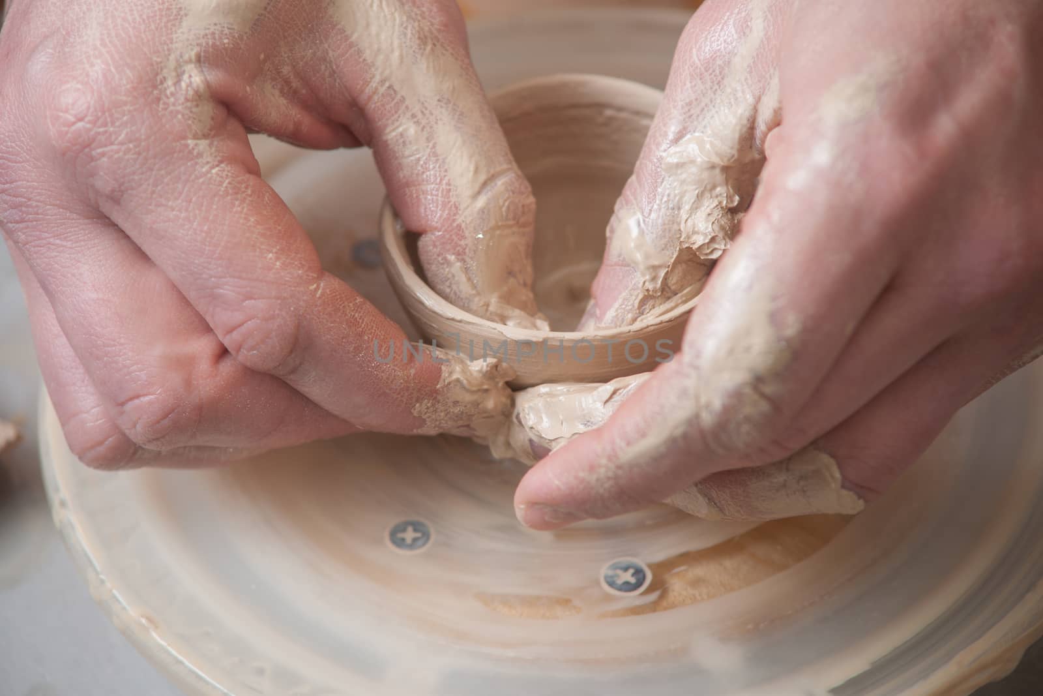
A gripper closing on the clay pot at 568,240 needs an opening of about 3.0 inches.
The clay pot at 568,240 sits 14.0 inches from the camera.
